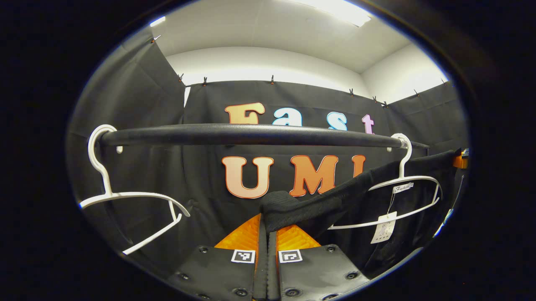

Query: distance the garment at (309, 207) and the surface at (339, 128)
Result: 0.968 meters
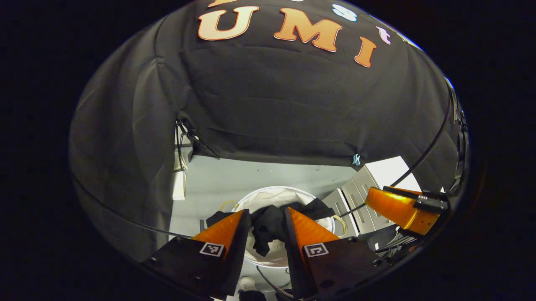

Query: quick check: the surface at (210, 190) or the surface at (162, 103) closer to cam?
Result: the surface at (162, 103)
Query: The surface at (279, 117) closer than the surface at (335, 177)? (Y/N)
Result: Y
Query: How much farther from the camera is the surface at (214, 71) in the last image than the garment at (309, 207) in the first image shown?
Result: 0.427 meters
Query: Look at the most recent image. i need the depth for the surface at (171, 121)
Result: 0.638 meters
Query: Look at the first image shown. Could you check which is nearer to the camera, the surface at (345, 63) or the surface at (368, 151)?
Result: the surface at (368, 151)
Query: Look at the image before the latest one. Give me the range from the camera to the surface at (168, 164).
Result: 0.588 meters
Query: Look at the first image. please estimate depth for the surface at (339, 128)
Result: 0.902 meters
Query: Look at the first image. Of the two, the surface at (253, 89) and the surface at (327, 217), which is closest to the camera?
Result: the surface at (327, 217)
